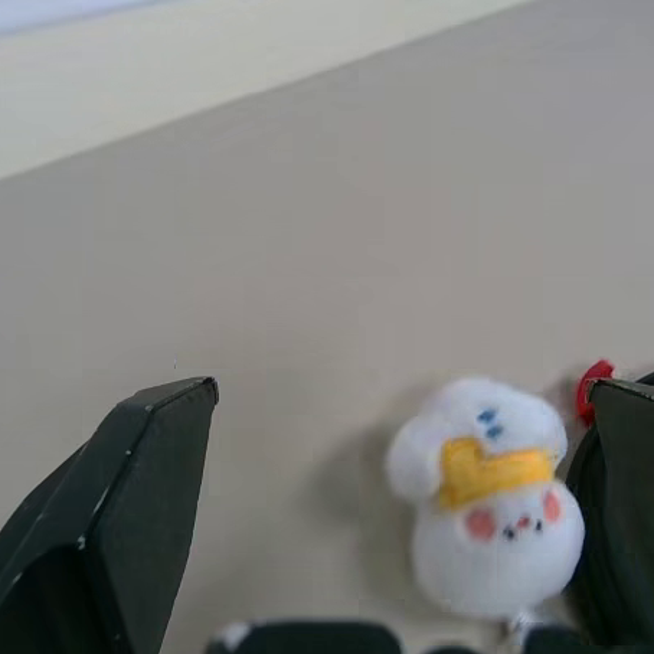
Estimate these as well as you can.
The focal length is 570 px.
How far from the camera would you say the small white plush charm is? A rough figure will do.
about 0.17 meters

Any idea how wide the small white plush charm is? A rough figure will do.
about 0.05 meters

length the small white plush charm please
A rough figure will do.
about 0.08 meters

